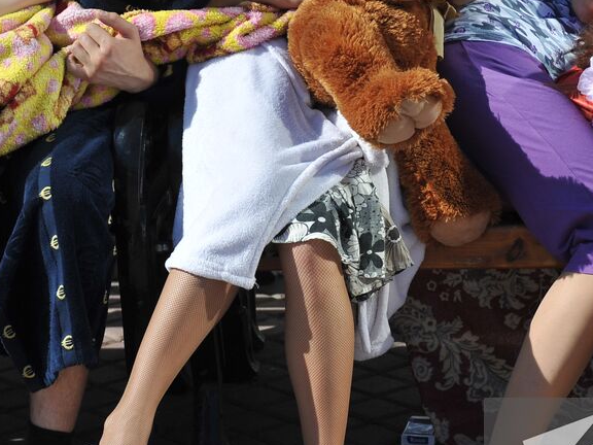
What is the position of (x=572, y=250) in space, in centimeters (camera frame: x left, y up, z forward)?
(-56, -6, 318)

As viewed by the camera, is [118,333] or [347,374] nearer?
[347,374]

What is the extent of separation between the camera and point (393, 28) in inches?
124

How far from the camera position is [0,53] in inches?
131

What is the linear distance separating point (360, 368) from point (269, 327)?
1.13ft

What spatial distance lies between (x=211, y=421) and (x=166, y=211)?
0.49 m

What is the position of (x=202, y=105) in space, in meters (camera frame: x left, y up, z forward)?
(0.19, 0.24, 3.30)

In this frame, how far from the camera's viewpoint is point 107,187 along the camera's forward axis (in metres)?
3.25

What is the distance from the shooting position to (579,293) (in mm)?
3131

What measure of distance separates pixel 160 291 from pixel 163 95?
419 mm

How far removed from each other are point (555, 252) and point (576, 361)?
22cm

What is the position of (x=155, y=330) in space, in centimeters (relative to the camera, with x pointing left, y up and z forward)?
(26, -20, 307)

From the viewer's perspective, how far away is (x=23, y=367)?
3.24 m

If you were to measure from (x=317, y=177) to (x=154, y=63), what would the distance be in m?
0.49

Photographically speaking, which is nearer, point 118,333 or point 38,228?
point 38,228

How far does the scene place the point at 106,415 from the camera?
3.93 metres

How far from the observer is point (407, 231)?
3261 mm

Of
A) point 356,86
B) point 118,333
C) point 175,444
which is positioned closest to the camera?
point 356,86

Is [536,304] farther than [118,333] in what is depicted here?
No

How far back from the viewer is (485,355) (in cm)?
351

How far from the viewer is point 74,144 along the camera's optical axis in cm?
328

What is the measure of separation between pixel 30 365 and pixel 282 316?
52.6 inches

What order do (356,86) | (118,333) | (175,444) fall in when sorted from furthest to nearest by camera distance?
(118,333) → (175,444) → (356,86)
